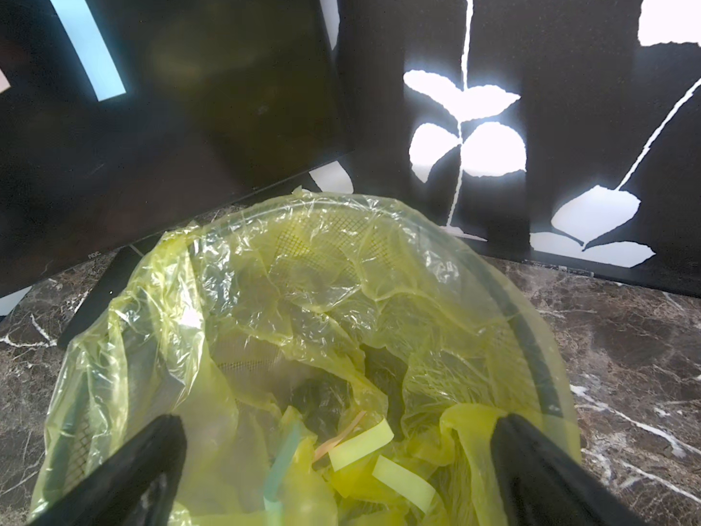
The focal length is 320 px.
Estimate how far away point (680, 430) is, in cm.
32.9
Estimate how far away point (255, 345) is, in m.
0.281
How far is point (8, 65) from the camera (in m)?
0.220
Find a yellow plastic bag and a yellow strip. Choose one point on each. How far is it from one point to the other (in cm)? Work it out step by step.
Yellow plastic bag: pixel (311, 312), depth ~ 29.4 cm
Yellow strip: pixel (375, 438), depth ~ 32.6 cm
Offset across the image ~ 13.9 cm
Depth offset = 32.6 - 29.4 = 3.2 cm
Distance = sqrt(offset across the image**2 + depth offset**2) = sqrt(13.9**2 + 3.2**2) = 14.3 cm
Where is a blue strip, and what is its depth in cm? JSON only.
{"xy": [70, 4], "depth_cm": 20.6}
